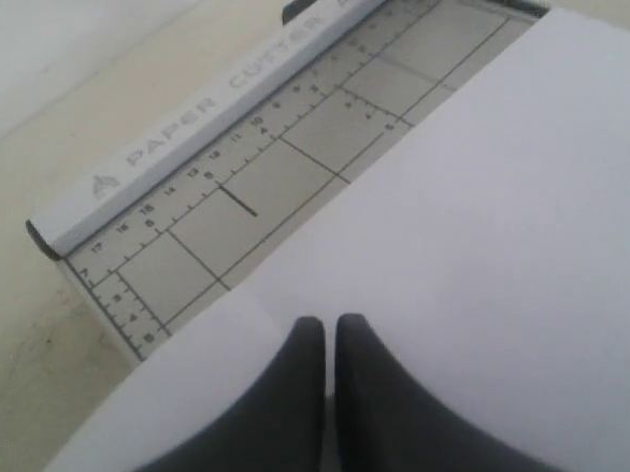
| the paper at column 503, row 214 relative to gripper | right: 2.0 inches, up: 0.9 inches and forward: 1.3 inches |
